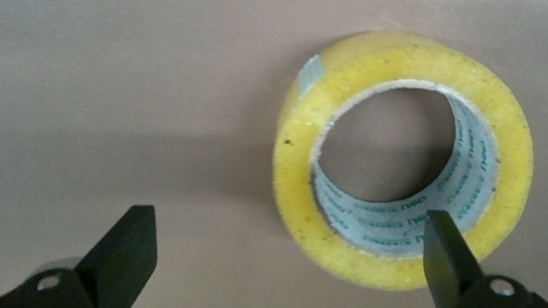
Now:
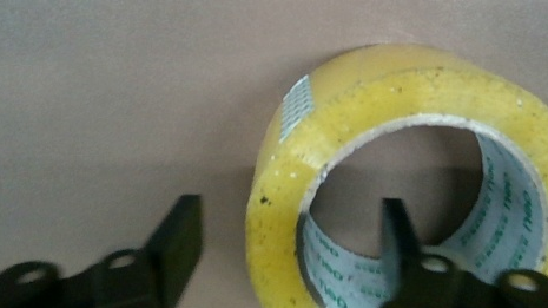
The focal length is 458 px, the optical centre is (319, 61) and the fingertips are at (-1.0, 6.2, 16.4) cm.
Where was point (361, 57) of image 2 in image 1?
[359, 39]
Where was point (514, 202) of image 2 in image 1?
[475, 151]
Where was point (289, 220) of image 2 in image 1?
[305, 157]
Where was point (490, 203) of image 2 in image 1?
[460, 156]
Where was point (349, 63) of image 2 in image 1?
[350, 43]
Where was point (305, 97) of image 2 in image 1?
[317, 67]
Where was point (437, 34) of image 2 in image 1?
[419, 23]
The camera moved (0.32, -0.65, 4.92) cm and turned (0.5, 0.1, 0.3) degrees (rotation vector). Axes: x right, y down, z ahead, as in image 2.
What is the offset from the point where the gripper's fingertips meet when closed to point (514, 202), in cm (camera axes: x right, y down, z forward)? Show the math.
In image 1: (475, 151)
Lens distortion: small
With the camera's turn undone = (475, 151) rotated by (-0.5, -0.1, -0.3) degrees = (475, 154)
Disparity in y = 154 - 202 = -48 px
Pixels from centre = 154 - 61 = 93 px
Depth = (focal length * move down - pixels from centre * move ahead) / disparity = (458 * (-0.65) - 93 * 4.92) / (-48) = (-297.7 - 457.56) / (-48) = -755.26 / (-48) = 15.7 cm
Right of the camera = (x - centre x) * depth / focal length = (514 - 319) * 15.7 / 458 = 6.7 cm
Down from the camera = (y - centre y) * depth / focal length = (202 - 61) * 15.7 / 458 = 4.8 cm
Offset = (right, down, depth) - fingertips = (6.7, 4.8, 15.7) - (-1.0, 6.2, 16.4) = (7.7, -1.4, -0.7) cm
If I closed now, would that point be between the fingertips? no
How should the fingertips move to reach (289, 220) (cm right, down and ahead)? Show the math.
In image 1: (305, 157)
Lens distortion: small
With the camera's turn undone = (305, 157) rotated by (-0.5, -0.1, -0.3) degrees = (305, 161)
Disparity in y = 161 - 220 = -59 px
Pixels from centre = 161 - 61 = 100 px
Depth = (focal length * move down - pixels from centre * move ahead) / disparity = (458 * (-0.65) - 100 * 4.92) / (-59) = (-297.7 - 492) / (-59) = -789.7 / (-59) = 13.4 cm
Right of the camera = (x - centre x) * depth / focal length = (289 - 319) * 13.4 / 458 = -0.9 cm
Down from the camera = (y - centre y) * depth / focal length = (220 - 61) * 13.4 / 458 = 4.7 cm
Offset = (right, down, depth) - fingertips = (-0.9, 4.7, 13.4) - (-1.0, 6.2, 16.4) = (0.1, -1.5, -3.0) cm
If I closed now, would that point be between the fingertips? no
